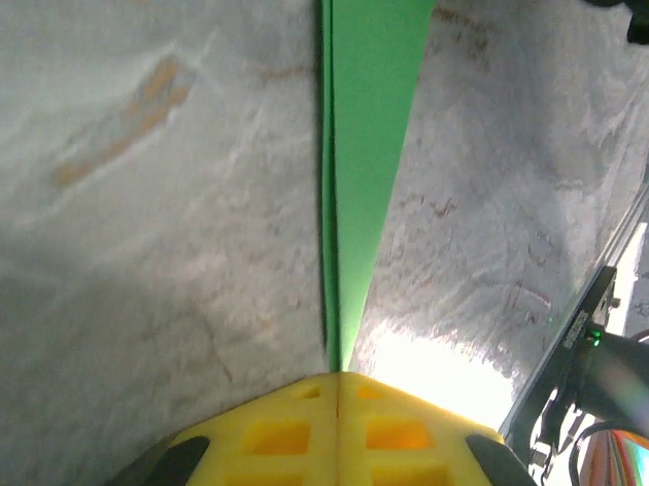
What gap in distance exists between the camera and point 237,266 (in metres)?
0.07

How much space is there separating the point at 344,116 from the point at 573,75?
157mm

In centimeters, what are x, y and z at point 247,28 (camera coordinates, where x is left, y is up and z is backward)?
(1.2, 3.3, -6.3)

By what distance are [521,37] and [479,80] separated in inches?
1.28

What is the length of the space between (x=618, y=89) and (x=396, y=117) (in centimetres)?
24.0

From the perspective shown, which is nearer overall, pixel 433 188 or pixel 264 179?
pixel 264 179

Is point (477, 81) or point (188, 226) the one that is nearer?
point (188, 226)

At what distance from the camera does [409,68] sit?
91 mm

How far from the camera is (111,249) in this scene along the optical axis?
0.06 m

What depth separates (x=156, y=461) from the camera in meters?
0.07

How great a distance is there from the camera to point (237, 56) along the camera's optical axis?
62 mm

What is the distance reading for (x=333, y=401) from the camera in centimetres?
7.5

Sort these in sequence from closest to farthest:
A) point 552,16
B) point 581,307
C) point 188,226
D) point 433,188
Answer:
point 188,226 → point 433,188 → point 552,16 → point 581,307

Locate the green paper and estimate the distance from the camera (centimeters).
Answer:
(368, 150), 8.8 centimeters

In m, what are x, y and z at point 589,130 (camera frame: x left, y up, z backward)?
(-0.146, 0.062, -0.219)

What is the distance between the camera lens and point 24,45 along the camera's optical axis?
44 mm

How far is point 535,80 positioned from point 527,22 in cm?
2.2

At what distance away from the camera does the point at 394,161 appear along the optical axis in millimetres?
95
